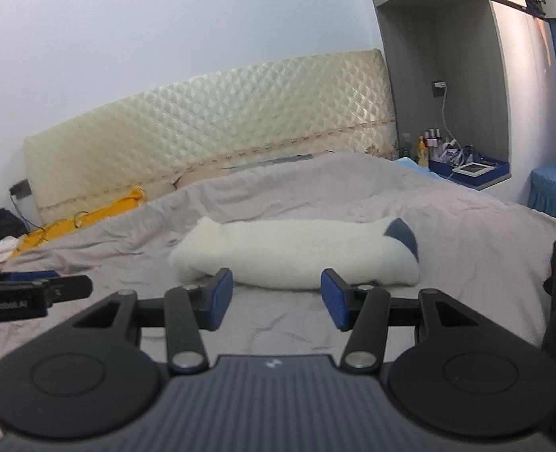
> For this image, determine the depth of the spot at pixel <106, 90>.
114.6 centimetres
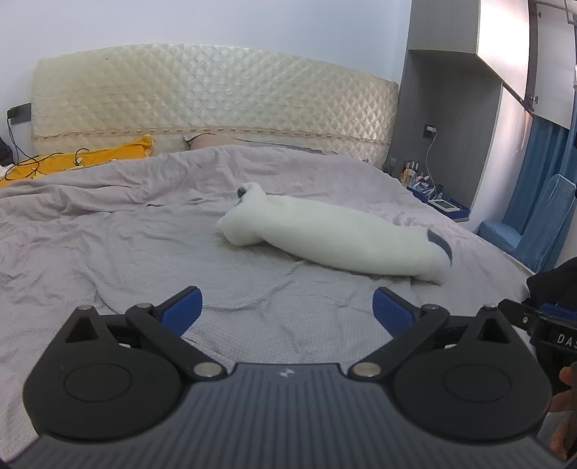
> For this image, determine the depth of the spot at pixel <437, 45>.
105.1 centimetres
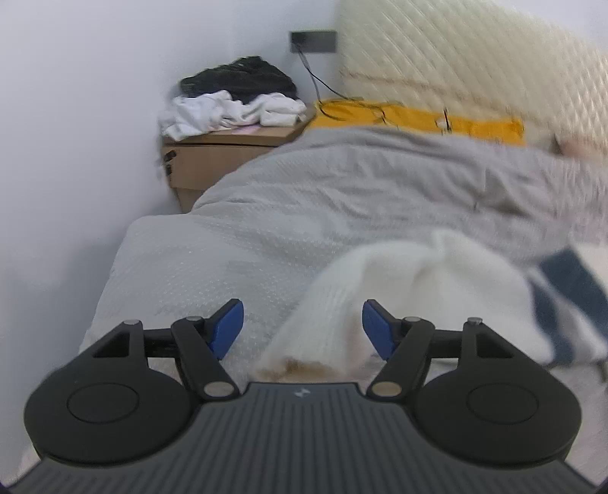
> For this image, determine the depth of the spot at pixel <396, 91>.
81.9 centimetres
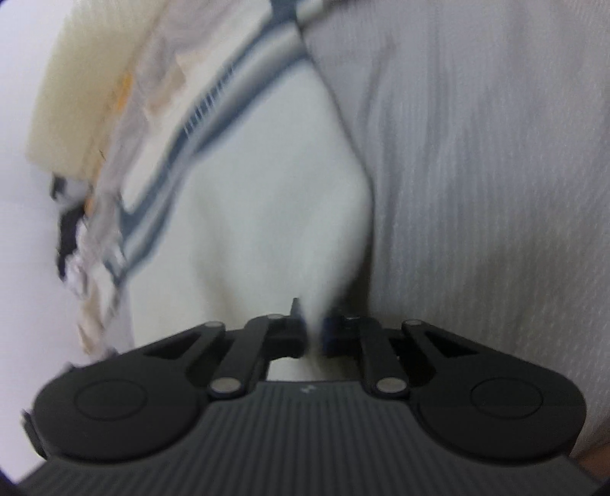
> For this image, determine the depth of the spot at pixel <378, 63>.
19.6 centimetres
